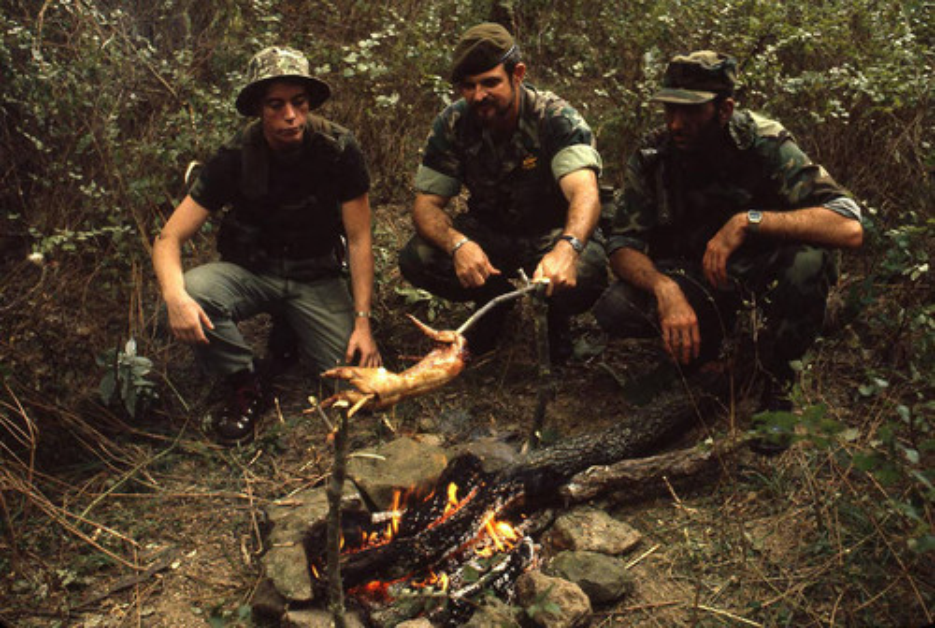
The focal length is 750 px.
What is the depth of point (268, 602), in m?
2.994
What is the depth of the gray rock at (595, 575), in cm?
305.5
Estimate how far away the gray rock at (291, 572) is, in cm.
299.6
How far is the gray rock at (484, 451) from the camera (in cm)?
372.1
